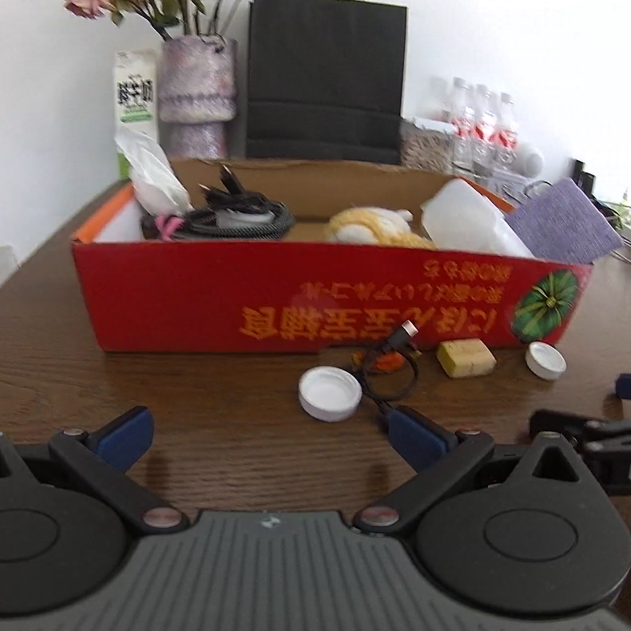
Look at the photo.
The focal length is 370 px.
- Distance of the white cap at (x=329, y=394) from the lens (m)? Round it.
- around 0.18 metres
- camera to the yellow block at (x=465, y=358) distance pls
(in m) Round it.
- around 0.20 metres
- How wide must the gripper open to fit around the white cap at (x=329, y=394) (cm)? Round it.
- around 3 centimetres
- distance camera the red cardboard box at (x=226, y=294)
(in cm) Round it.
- around 18 centimetres
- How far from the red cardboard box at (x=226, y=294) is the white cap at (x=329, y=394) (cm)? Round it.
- around 7 centimetres
